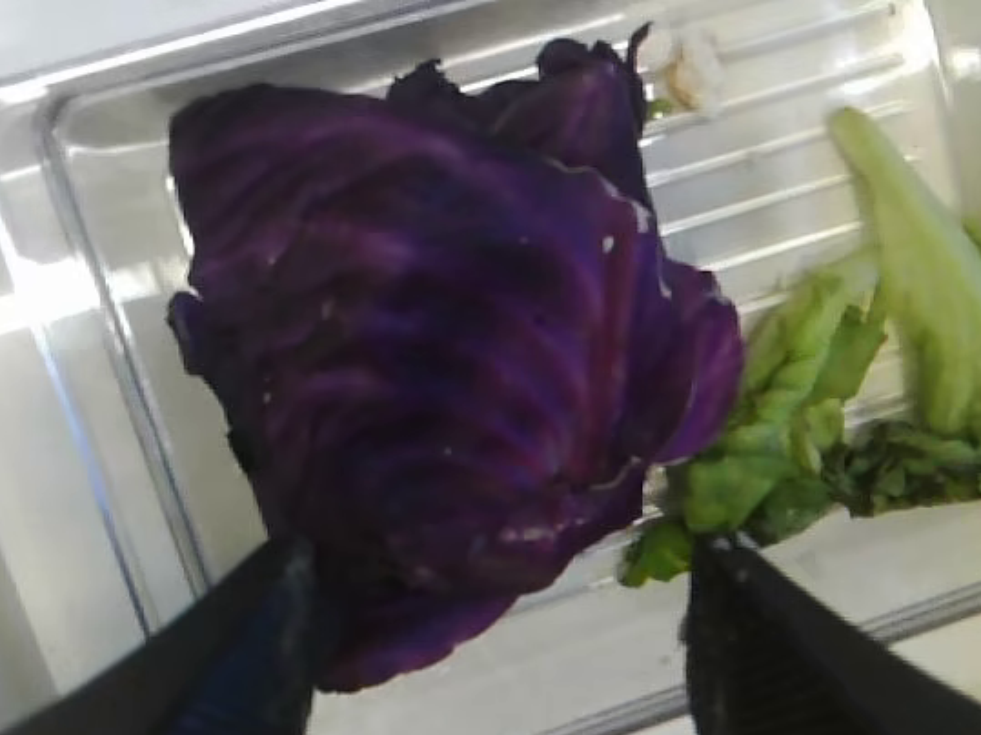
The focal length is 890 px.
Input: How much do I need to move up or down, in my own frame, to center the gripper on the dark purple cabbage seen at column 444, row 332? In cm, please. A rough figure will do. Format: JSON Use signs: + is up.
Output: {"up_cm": 2}
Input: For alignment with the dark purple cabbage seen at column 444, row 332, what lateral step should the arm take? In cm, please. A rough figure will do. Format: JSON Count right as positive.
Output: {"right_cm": -1}
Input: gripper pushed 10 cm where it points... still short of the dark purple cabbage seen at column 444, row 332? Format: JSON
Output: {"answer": false}
